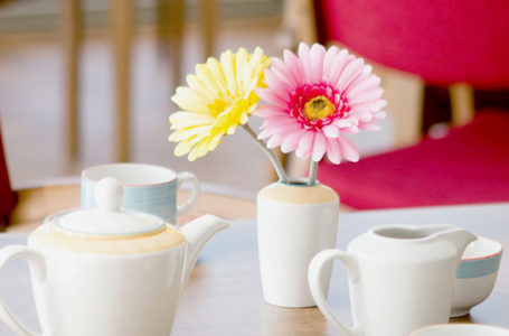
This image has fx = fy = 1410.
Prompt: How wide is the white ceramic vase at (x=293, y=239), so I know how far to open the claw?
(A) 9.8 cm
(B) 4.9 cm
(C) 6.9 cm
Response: (C) 6.9 cm

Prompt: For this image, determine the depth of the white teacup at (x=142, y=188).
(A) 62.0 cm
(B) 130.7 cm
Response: (B) 130.7 cm

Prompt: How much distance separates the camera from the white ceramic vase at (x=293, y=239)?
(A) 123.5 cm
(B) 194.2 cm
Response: (A) 123.5 cm

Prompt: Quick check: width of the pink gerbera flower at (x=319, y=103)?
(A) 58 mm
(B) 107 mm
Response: (B) 107 mm

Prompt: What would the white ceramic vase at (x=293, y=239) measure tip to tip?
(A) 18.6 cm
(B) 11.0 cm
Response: (B) 11.0 cm

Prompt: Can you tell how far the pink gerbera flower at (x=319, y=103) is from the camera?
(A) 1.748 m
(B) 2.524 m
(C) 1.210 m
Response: (C) 1.210 m

